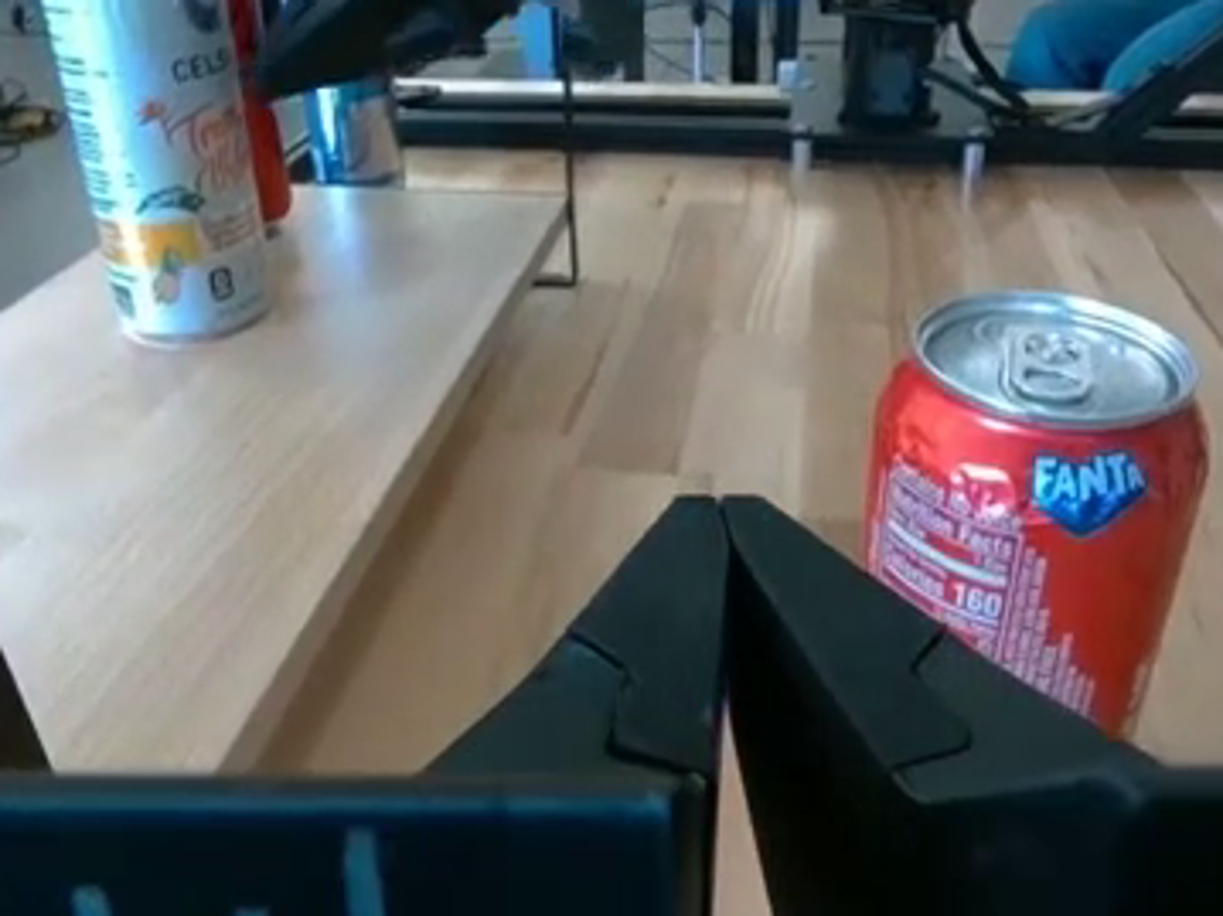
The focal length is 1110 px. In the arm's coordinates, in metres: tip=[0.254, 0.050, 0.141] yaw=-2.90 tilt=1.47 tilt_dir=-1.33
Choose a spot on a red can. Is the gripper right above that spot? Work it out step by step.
Red can: at (1037, 481)
Where the gripper would land: below the picture
Gap right in the picture ≈ 0.064 m
Gap up in the picture ≈ 0.081 m
Picture right, in the arm's axes = (cos(yaw), sin(yaw)) = (cos(-2.90), sin(-2.90)) = (-0.971, -0.239)
Picture up, in the arm's axes = (-sin(yaw), cos(yaw)) = (0.239, -0.971)
Move = gap right × picture right + gap up × picture up = 0.064 × (-0.971, -0.239) + 0.081 × (0.239, -0.971) = (-0.043, -0.094) m
Target = tip + move = (0.254, 0.050) + (-0.043, -0.094) = (0.211, -0.044) m
Length of the move = √((-0.043)² + (-0.094)²) = 0.103 m
Lined up (within 0.02 m)? 0.103 ≥ 0.02, so no
